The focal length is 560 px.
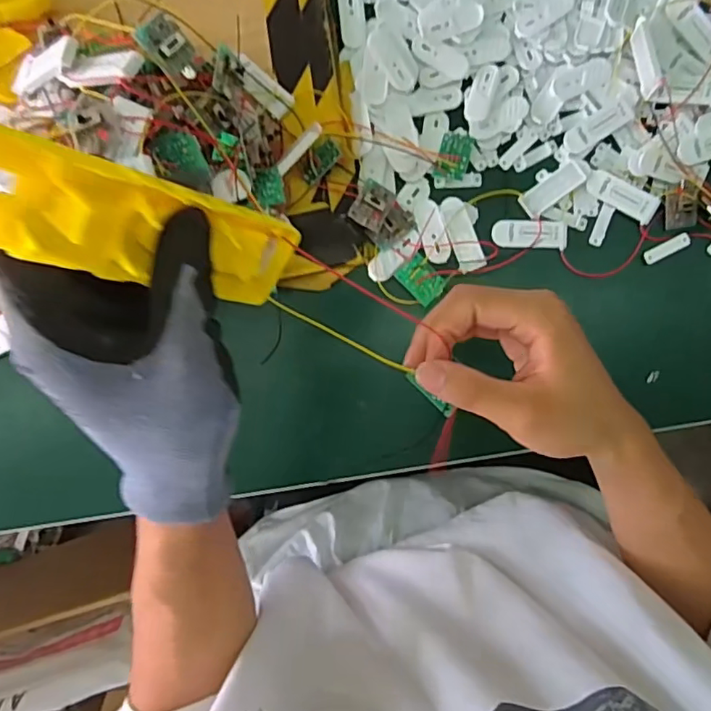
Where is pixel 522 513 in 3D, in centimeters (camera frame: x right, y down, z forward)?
(13.6, 12.7, 43.0)

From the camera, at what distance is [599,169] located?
403mm

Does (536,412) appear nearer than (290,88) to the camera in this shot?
Yes

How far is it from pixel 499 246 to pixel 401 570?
26.4 centimetres

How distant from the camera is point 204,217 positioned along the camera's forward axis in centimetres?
23.9

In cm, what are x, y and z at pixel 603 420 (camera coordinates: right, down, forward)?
(13.5, 3.5, 28.3)

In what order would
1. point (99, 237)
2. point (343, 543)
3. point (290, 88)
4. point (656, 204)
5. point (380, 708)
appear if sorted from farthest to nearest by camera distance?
point (343, 543)
point (290, 88)
point (656, 204)
point (380, 708)
point (99, 237)

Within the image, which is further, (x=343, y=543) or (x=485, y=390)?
(x=343, y=543)

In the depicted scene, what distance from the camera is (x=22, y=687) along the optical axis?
0.705m

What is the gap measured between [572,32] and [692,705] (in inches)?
17.33

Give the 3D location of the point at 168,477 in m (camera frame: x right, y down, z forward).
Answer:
(-0.078, 0.053, 0.255)

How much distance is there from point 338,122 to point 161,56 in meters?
0.125

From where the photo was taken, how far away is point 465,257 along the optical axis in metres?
0.427

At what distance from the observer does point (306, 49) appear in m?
0.435

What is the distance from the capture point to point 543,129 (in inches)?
16.32

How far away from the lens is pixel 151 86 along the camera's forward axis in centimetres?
36.7

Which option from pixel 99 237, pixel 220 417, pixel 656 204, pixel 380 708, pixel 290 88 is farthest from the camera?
pixel 290 88

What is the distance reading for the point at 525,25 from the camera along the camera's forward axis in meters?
0.407

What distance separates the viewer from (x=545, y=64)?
412 millimetres

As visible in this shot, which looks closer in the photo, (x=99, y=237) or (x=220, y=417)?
(x=99, y=237)

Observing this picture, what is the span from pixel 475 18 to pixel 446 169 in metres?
0.113

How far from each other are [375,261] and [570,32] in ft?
0.737

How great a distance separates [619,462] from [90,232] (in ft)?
0.879
